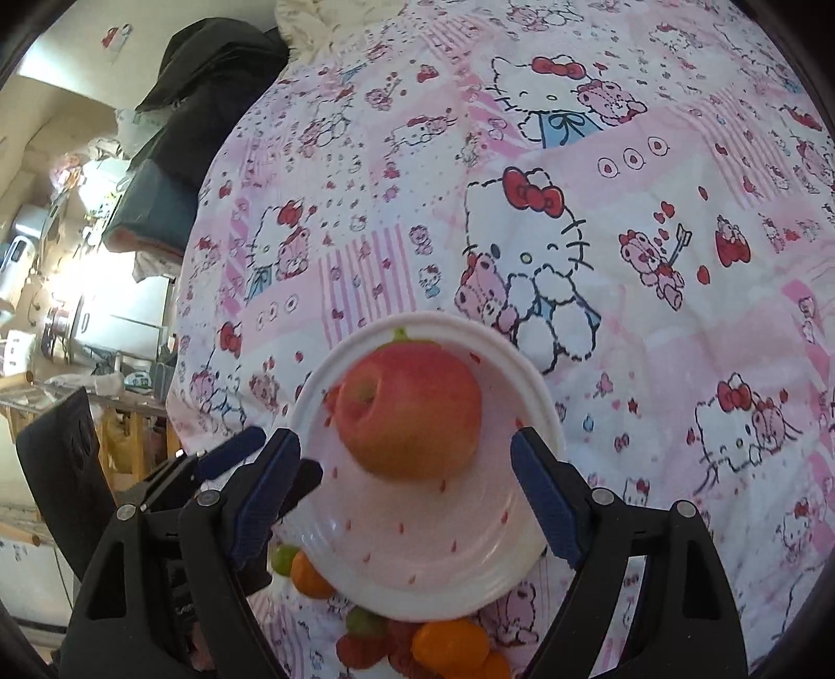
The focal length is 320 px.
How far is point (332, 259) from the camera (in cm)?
26.8
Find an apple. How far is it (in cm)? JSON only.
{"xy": [407, 406], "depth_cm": 14.6}
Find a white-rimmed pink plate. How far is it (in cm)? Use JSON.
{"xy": [436, 550], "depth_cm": 17.5}
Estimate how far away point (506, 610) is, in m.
0.14
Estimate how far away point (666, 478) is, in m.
0.11
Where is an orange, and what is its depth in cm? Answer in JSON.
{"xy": [306, 576], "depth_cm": 18.3}
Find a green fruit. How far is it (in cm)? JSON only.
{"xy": [282, 557], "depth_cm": 21.2}
